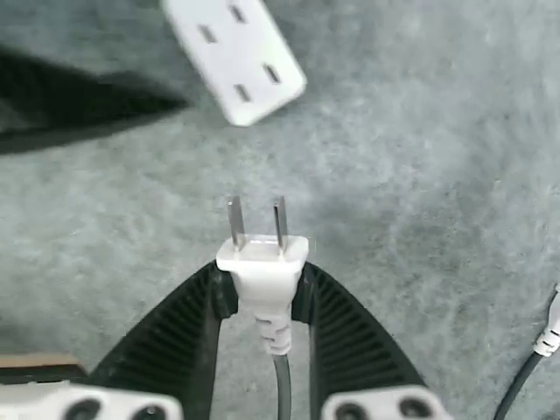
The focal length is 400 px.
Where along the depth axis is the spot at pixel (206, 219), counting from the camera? Approximately 18.2 centimetres.
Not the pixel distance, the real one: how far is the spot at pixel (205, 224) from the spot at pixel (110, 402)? Around 11.2 centimetres.
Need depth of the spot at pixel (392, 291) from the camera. Roughly 20.3 centimetres from the viewpoint.
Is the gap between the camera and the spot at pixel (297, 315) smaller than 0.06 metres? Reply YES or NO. NO
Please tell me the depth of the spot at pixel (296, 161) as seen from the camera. Close to 17.6 centimetres.
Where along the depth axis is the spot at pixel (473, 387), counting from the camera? The camera is 23.0 centimetres from the spot at pixel (473, 387).
